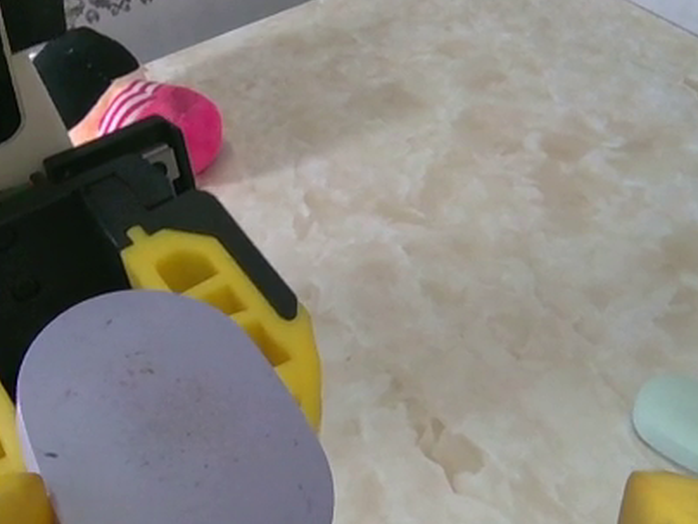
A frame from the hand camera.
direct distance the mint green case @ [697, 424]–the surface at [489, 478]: 0.111 m.
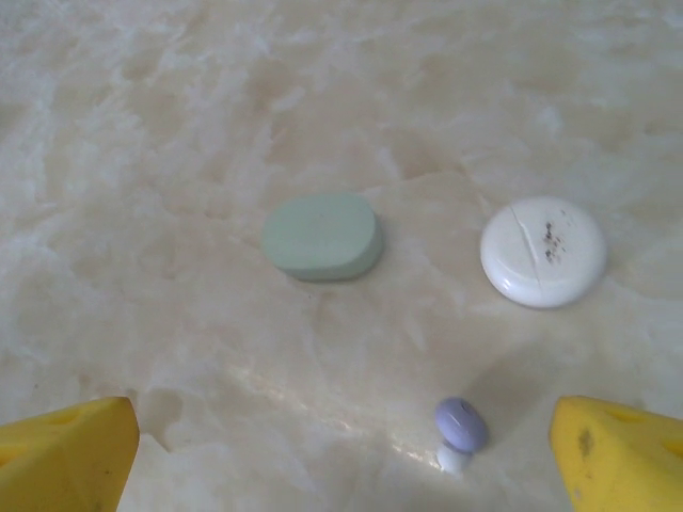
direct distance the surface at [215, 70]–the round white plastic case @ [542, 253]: 0.264 m.
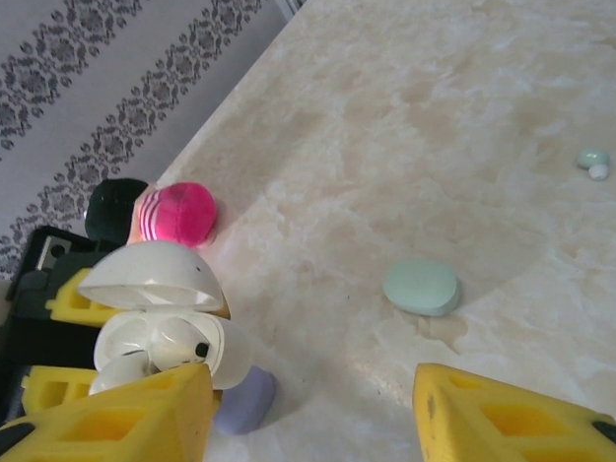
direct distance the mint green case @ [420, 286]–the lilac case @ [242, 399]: 0.174 m.
